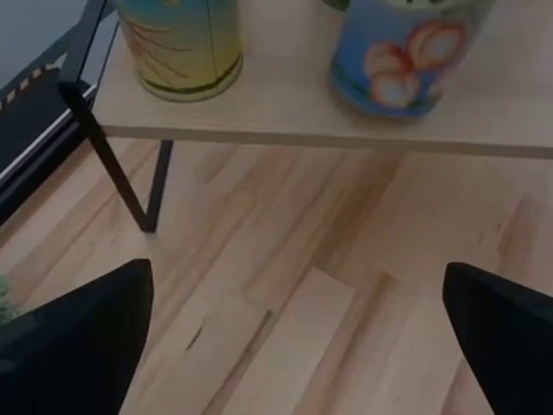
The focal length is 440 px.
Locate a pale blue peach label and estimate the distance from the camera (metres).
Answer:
(414, 32), 0.201 metres

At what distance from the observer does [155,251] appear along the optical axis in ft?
1.210

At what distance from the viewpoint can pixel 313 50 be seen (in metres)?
0.278

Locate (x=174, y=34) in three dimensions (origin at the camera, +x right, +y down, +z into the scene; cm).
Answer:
(-5.0, -8.6, 21.3)

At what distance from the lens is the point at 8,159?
396mm

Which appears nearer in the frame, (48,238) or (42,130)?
(48,238)

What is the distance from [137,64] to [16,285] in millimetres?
226

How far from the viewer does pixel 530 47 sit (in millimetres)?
282

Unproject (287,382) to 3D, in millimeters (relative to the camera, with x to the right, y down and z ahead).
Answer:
(8, 130, 322)

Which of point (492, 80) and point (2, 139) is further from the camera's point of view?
point (2, 139)

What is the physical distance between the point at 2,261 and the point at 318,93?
30.0 cm

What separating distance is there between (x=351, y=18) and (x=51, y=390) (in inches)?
8.44

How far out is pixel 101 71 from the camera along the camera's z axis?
10.37 inches

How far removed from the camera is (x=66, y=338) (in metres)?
0.065

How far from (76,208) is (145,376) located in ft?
0.538

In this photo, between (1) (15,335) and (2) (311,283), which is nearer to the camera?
(1) (15,335)

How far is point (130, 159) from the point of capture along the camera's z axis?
41.1cm

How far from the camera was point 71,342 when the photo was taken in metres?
0.067
